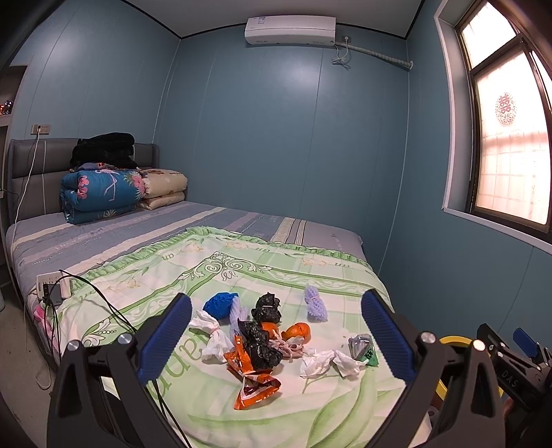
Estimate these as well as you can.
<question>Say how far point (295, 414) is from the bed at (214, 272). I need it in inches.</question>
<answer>Taking depth into account, point (295, 414) and the bed at (214, 272) are 21.3 in apart.</answer>
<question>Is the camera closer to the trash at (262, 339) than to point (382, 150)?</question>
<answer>yes</answer>
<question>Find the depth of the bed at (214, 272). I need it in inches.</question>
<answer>In this image, the depth of the bed at (214, 272) is roughly 27.7 in.</answer>
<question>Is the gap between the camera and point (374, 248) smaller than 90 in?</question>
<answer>yes</answer>
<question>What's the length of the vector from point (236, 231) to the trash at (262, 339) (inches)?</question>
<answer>The Euclidean distance from point (236, 231) to the trash at (262, 339) measures 39.8 in.</answer>
